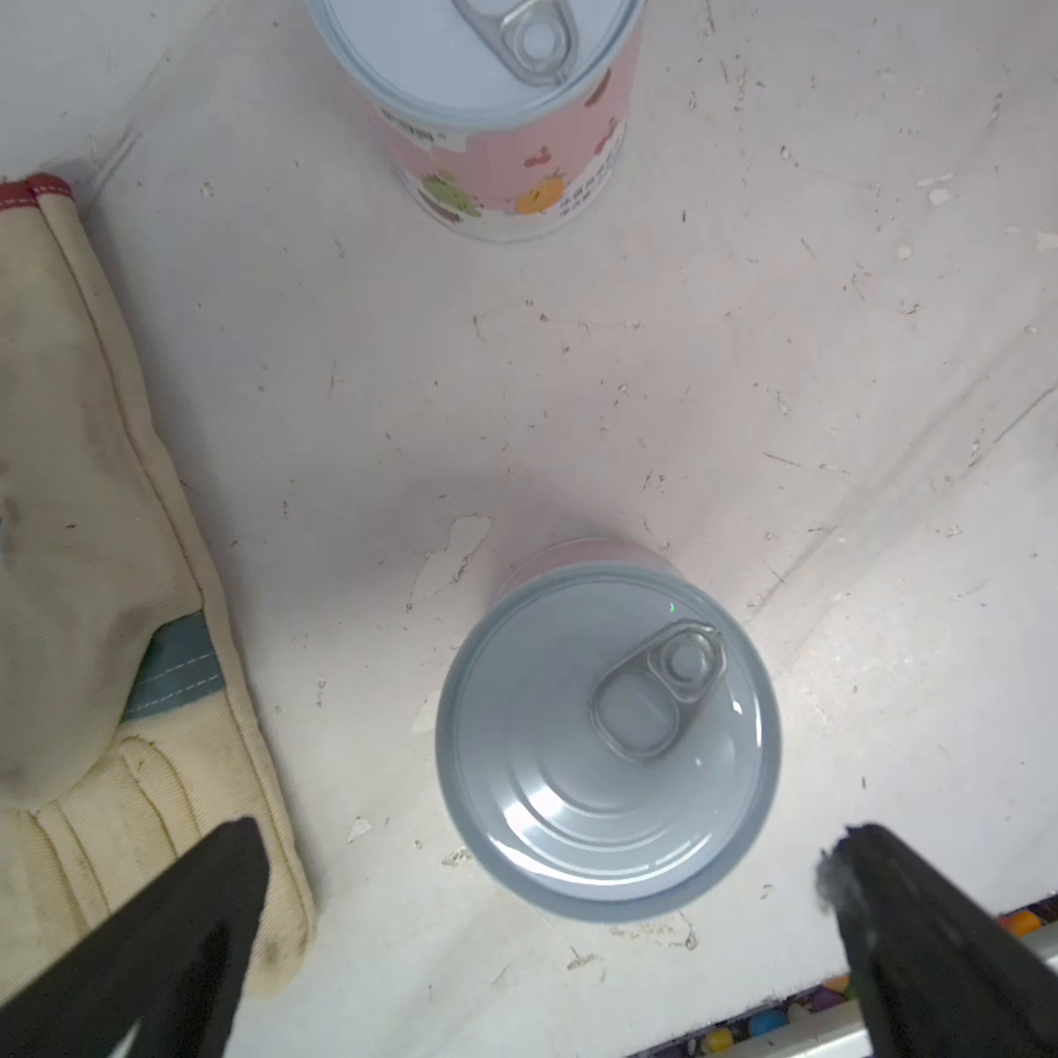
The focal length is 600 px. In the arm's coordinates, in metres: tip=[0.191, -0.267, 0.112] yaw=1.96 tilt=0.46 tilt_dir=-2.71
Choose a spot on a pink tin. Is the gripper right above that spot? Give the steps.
Pink tin: pixel (608, 733)
Going straight down, the gripper lands at: (561, 765)
Error right in the image ≈ 0.010 m
Error up in the image ≈ 0.007 m
Image right, in the arm's axes = (cos(yaw), sin(yaw)) = (cos(1.96), sin(1.96)) = (-0.379, 0.925)
Image up, in the arm's axes = (-sin(yaw), cos(yaw)) = (-0.925, -0.379)
Move = error right × image right + error up × image up = 0.010 × (-0.379, 0.925) + 0.007 × (-0.925, -0.379) = (-0.010, 0.007) m
Goal = tip + move = (0.191, -0.267) + (-0.010, 0.007) = (0.181, -0.260) m
Distance to move = √((-0.010)² + 0.007²) = 0.012 m
Lined up (within 0.02 m)? 0.012 < 0.02, so yes
